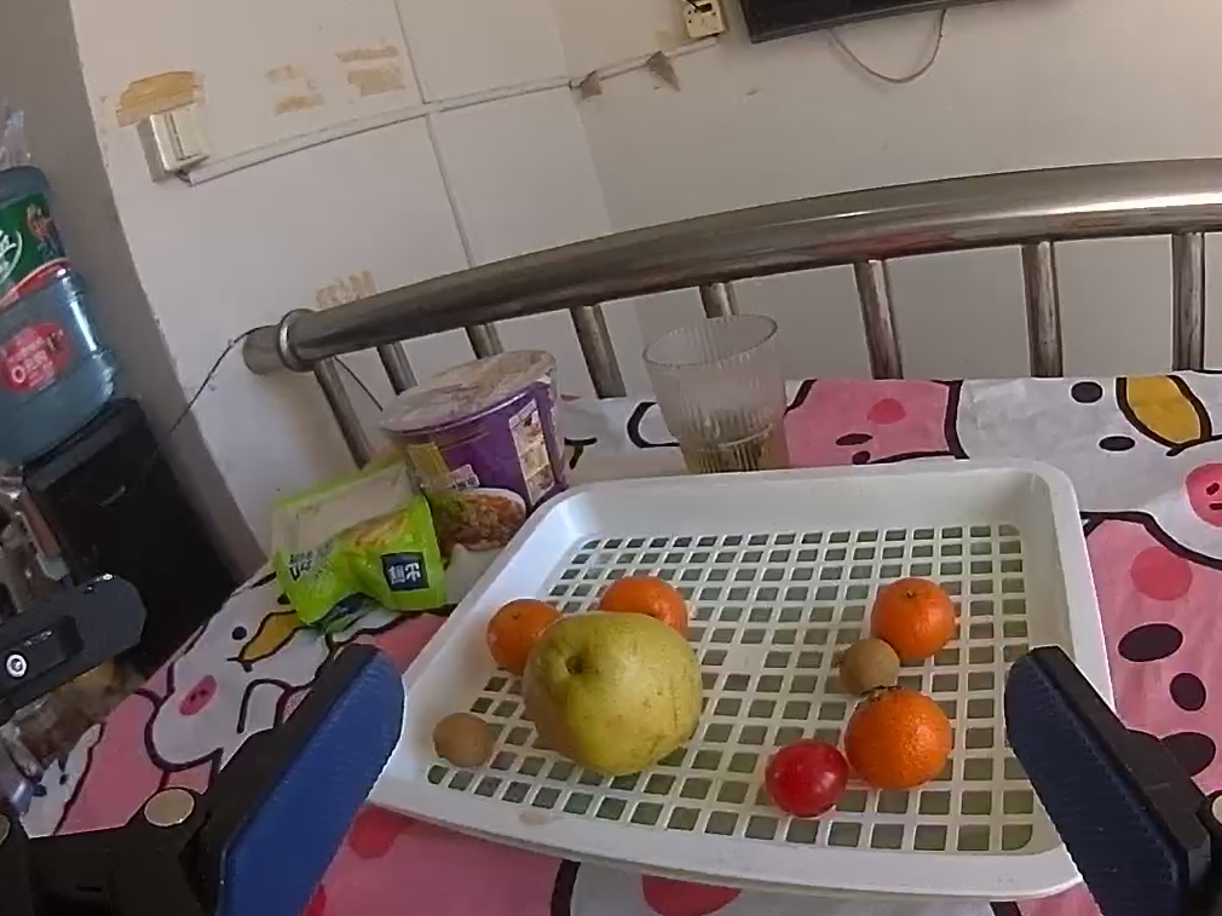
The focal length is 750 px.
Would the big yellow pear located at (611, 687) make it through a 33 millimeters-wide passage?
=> no
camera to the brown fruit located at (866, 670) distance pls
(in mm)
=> 289
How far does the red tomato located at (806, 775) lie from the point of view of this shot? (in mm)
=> 241
